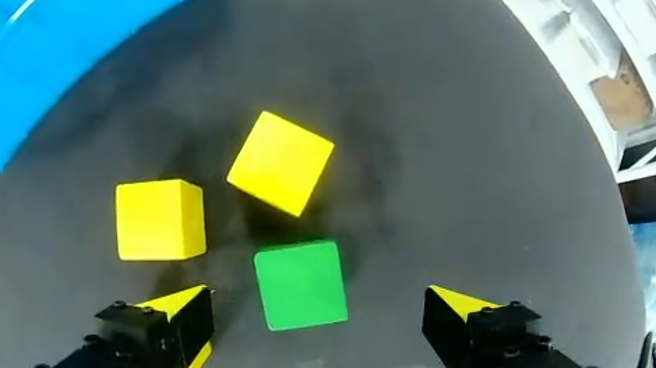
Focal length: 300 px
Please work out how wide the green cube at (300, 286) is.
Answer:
about 2.9 cm
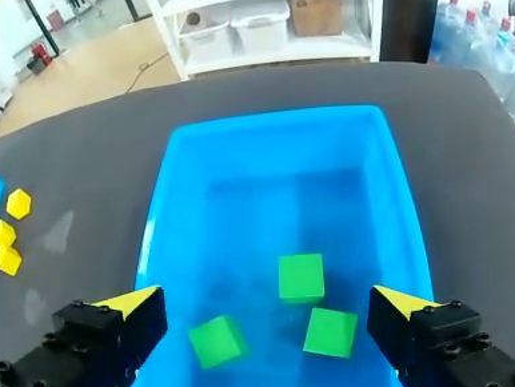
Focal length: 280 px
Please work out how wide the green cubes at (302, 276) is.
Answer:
about 3.1 cm
